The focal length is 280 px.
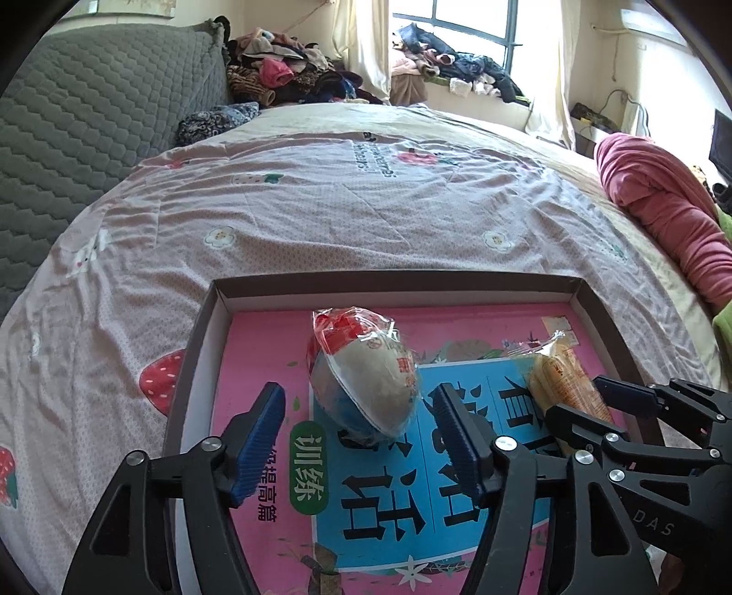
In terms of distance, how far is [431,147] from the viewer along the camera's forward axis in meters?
0.49

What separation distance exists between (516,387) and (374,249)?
160 millimetres

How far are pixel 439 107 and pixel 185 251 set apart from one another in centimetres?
256.6

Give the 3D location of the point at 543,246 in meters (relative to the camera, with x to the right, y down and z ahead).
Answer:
(0.200, -0.074, 0.260)

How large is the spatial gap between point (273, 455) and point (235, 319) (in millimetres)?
98

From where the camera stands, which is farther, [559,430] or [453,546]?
[559,430]

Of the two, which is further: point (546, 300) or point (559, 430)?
point (546, 300)

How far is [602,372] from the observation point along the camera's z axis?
16.6 centimetres

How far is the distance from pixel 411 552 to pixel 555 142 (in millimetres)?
2814

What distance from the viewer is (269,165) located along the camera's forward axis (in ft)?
1.20

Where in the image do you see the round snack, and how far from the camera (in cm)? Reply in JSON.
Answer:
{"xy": [366, 371], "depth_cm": 11.8}

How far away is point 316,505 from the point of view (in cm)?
11.7

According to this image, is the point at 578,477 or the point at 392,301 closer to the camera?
the point at 578,477

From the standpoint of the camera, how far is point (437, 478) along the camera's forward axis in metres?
0.13

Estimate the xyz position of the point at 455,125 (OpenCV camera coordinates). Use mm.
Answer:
(345, -690, 828)

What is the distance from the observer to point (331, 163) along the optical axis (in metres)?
0.38

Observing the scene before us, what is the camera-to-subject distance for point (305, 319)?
0.19 metres

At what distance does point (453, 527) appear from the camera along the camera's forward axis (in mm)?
109
